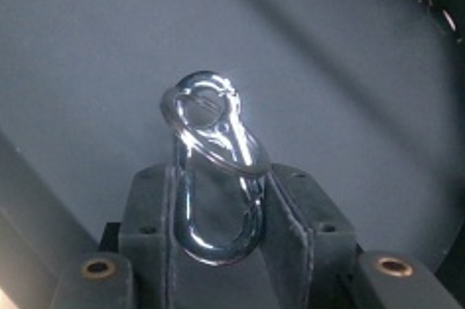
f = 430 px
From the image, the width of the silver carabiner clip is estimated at 0.02 meters.
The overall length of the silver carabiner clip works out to 0.05 meters.
